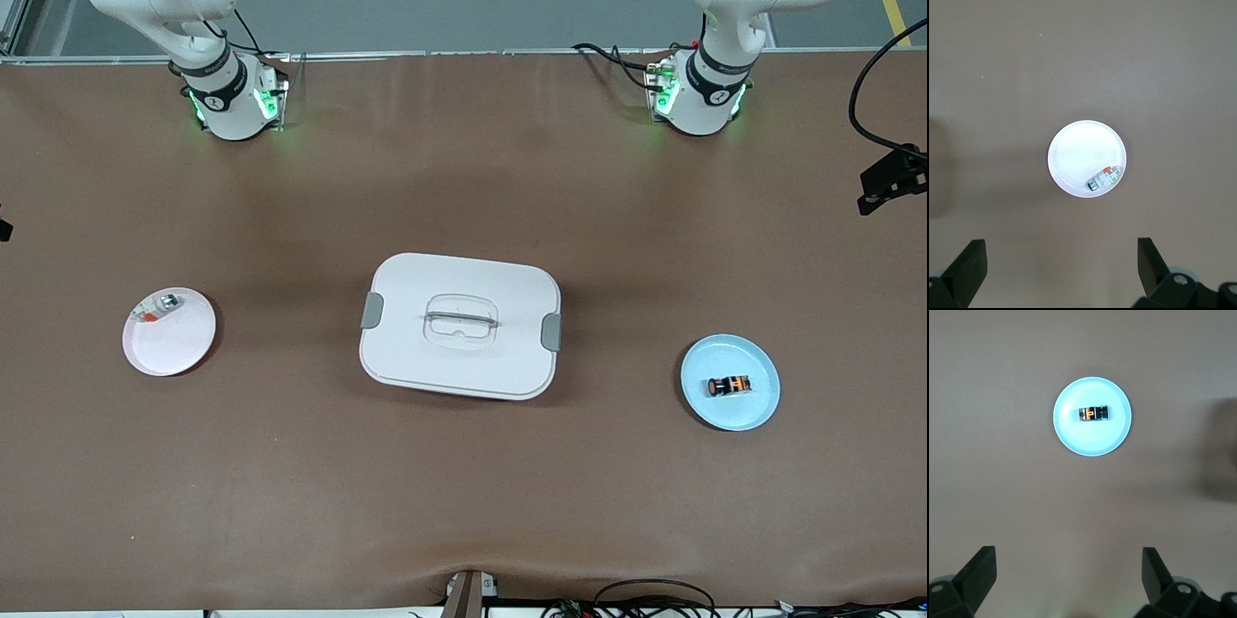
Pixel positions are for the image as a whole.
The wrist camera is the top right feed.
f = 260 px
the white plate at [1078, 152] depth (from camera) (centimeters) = 61.6
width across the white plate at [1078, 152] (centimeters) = 18.7
